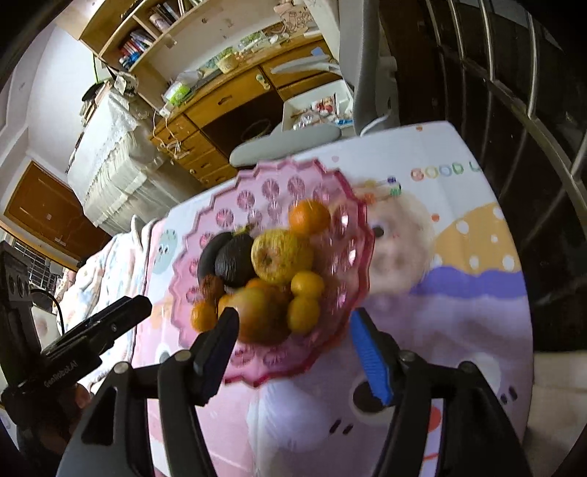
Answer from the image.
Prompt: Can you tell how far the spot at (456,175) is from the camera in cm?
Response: 23.1 centimetres from the camera.

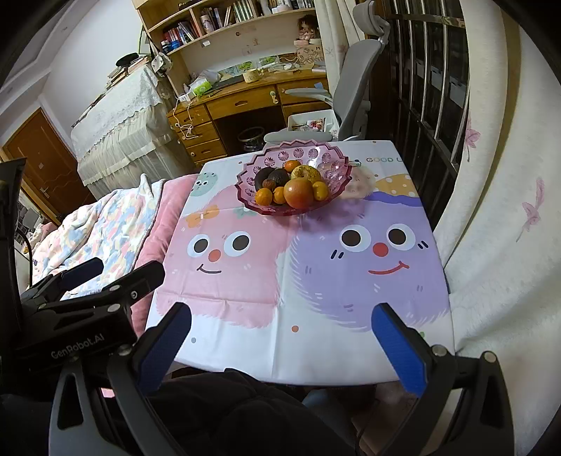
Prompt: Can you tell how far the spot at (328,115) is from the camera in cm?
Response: 97.6 centimetres from the camera.

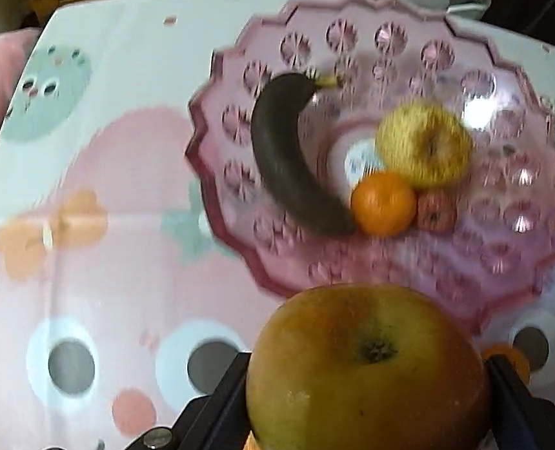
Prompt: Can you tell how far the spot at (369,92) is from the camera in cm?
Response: 32.4 centimetres from the camera.

